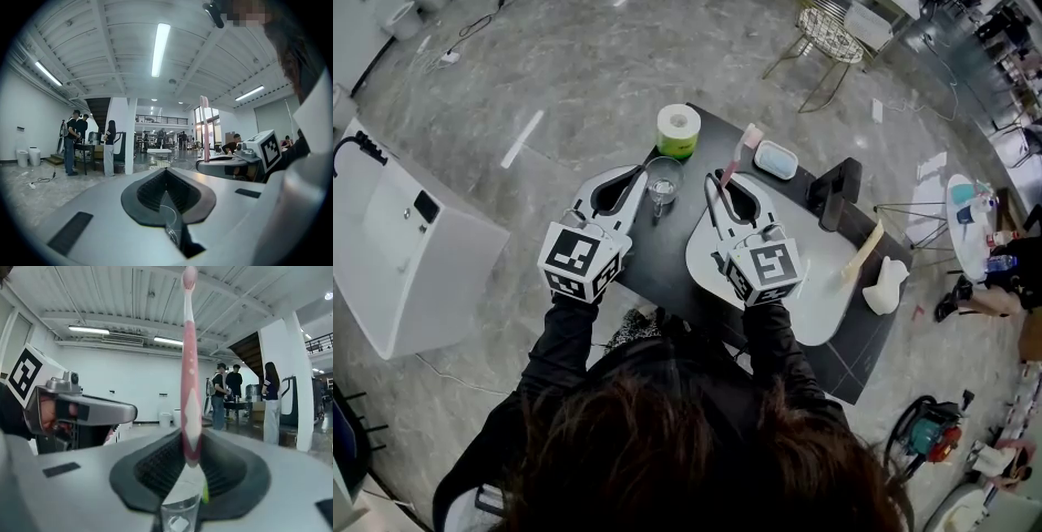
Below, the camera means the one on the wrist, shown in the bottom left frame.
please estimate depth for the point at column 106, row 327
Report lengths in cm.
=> Close to 314.6cm.
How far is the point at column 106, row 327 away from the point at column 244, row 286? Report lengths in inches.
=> Close to 142.7in.
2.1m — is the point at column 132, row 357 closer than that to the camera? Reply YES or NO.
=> NO
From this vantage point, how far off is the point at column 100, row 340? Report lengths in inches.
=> I'd estimate 142.7in.
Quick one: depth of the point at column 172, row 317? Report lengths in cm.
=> Close to 250.5cm.
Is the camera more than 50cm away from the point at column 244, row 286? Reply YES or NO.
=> YES
